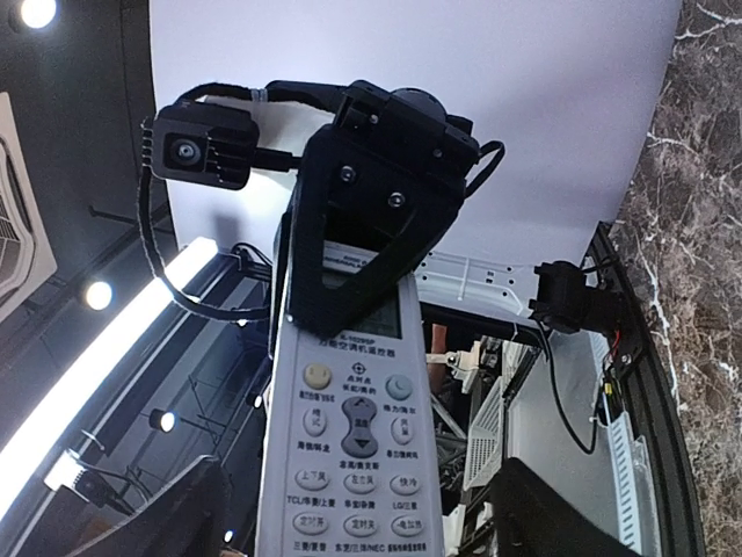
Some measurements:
Q1. distance from fingertips to the white remote control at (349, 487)? I need it in millimetres.
A1. 6 mm.

